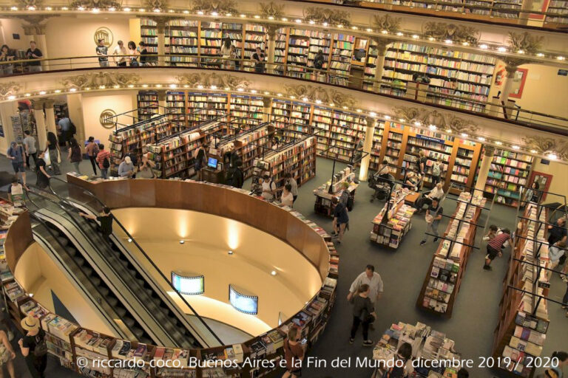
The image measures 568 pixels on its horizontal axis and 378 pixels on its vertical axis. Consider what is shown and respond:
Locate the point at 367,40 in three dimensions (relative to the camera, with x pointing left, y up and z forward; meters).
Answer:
(-3.15, 5.61, 17.59)

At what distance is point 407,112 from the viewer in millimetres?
14672

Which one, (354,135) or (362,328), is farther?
(354,135)

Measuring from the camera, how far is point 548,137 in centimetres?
1258

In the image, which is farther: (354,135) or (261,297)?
(354,135)

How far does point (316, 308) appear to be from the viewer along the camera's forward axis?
8.11m

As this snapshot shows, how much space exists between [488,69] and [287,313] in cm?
1051

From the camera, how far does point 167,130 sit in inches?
662

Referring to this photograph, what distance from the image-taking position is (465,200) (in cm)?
1296

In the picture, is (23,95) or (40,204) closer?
(40,204)

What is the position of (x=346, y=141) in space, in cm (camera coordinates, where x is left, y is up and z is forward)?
(-244, 186, 1814)

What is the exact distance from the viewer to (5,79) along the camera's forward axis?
13.9 m

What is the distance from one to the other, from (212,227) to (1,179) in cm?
611

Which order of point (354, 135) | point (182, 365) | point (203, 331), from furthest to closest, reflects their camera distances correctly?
1. point (354, 135)
2. point (203, 331)
3. point (182, 365)

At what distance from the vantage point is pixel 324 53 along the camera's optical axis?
1850 cm

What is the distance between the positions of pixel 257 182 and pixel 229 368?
7474mm

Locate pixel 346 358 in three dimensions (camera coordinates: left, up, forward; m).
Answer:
(-1.07, -2.92, 7.99)

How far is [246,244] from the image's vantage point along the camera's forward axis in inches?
509

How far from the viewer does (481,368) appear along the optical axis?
8.28 metres

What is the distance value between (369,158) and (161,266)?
7.95 meters

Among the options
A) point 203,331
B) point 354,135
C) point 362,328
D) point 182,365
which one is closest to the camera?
point 182,365

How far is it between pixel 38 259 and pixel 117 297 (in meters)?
2.13

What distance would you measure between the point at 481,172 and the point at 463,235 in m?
4.38
